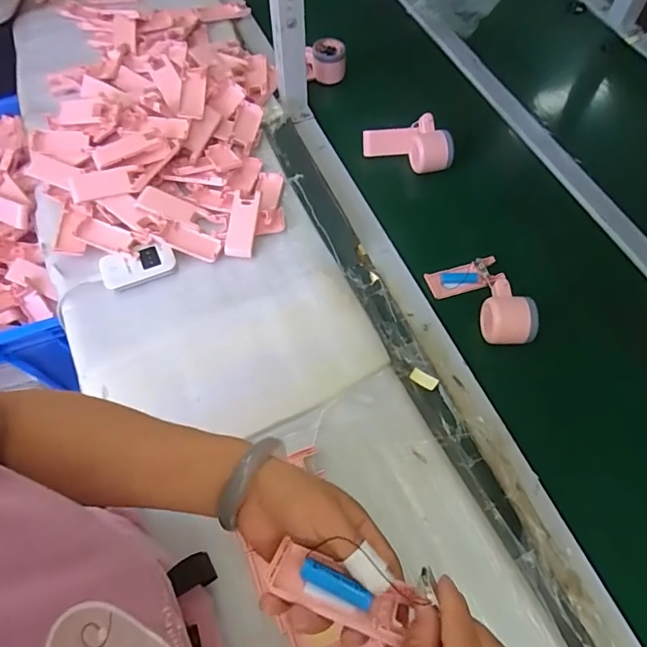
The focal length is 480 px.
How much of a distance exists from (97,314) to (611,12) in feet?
3.52

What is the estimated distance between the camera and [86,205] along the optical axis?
0.69 metres

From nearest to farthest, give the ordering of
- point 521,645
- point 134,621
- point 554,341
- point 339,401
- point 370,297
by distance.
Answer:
1. point 134,621
2. point 521,645
3. point 339,401
4. point 370,297
5. point 554,341

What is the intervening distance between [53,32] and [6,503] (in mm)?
1004

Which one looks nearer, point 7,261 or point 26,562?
point 26,562

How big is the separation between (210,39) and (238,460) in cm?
84.6

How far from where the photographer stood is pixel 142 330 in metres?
0.61

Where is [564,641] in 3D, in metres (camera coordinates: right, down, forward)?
(0.228, 0.301, 0.458)

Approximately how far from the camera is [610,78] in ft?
2.96

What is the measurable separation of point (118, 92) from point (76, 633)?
801mm

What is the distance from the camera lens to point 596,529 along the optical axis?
671mm

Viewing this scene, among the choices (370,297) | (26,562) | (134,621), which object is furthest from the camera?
(370,297)

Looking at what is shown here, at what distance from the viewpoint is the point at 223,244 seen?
680mm

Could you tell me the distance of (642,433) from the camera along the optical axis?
676 mm

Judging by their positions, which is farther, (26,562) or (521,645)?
(521,645)

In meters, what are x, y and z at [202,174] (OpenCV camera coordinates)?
(-0.182, -0.225, 0.729)

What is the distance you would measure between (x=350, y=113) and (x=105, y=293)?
519 millimetres

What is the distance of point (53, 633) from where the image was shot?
0.21m

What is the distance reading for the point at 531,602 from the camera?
47.2cm

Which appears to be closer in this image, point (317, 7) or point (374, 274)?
point (374, 274)

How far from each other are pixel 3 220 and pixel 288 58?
52.3cm

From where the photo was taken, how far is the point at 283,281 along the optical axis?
64.9cm

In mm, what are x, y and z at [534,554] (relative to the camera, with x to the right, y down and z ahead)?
(215, 235, 492)
